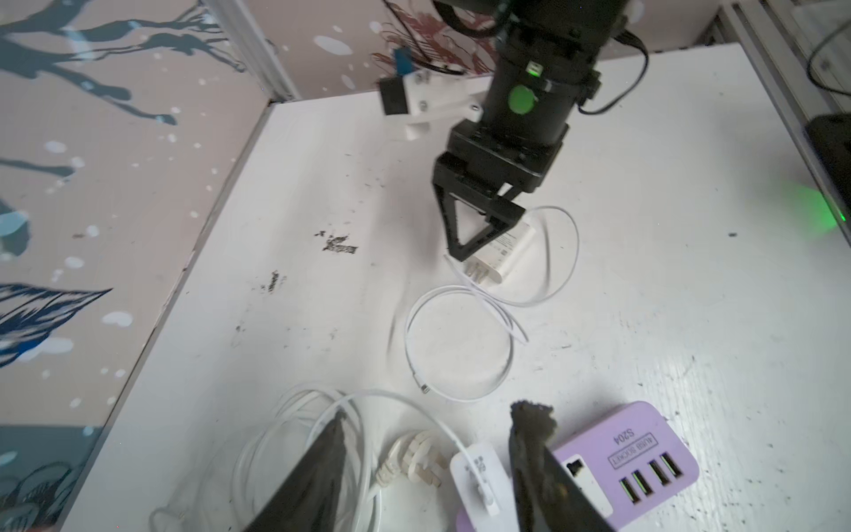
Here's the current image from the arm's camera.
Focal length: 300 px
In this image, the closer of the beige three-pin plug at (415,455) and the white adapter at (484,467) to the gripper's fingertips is the white adapter.
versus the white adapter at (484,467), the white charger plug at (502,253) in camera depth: farther
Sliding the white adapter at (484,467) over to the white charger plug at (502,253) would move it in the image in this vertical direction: up.
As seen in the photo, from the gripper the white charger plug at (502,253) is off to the right.
